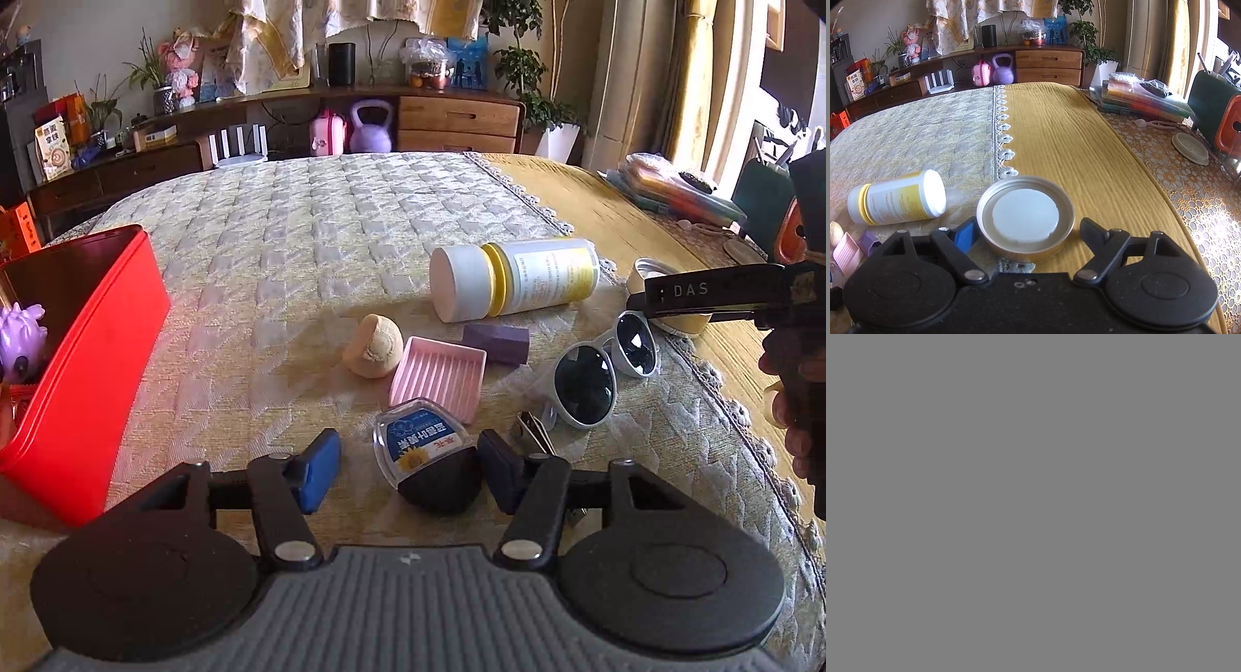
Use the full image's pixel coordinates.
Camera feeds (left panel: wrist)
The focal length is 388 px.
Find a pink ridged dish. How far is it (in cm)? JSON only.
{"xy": [439, 375], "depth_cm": 19.7}
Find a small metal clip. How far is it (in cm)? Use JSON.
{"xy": [532, 429], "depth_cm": 16.7}
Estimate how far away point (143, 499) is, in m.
0.068
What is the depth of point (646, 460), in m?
0.163
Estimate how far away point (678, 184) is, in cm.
42.6
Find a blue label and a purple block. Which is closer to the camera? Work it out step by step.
Blue label: at (421, 449), depth ~ 15.0 cm
Purple block: at (497, 342), depth ~ 20.2 cm
Compare the depths: 15.0 < 20.2
Answer: blue label
